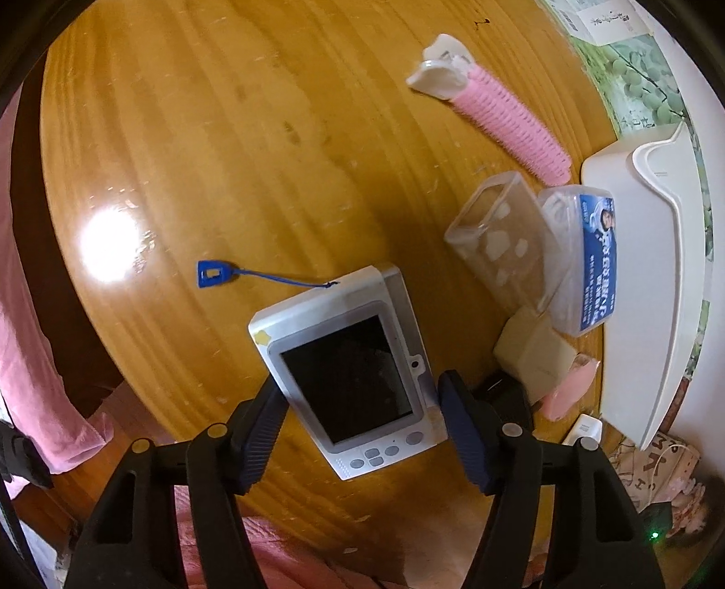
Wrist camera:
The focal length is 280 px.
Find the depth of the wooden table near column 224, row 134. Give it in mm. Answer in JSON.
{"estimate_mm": 161}

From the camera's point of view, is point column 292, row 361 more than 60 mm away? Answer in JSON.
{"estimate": true}

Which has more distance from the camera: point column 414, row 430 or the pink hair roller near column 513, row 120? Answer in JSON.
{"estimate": "pink hair roller near column 513, row 120"}

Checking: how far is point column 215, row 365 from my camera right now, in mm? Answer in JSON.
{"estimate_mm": 192}

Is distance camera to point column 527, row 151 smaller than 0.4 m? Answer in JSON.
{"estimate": true}

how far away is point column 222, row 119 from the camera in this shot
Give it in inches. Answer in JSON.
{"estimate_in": 6.2}

